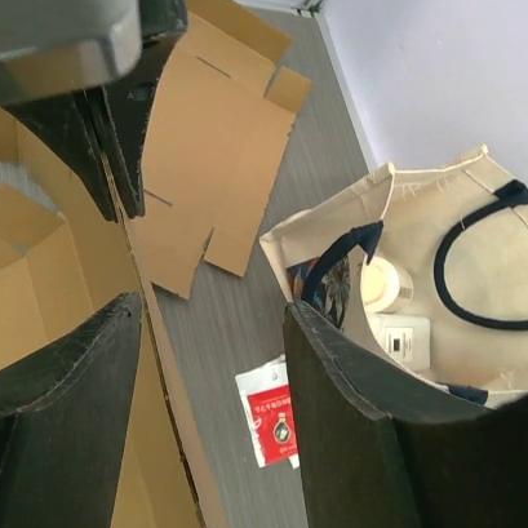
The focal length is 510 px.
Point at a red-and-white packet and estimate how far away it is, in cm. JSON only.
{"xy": [262, 386], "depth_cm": 60.8}
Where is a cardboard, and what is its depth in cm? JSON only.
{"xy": [225, 109], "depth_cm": 74.7}
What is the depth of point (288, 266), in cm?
65.6
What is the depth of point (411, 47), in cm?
77.8
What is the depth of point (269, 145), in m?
0.75
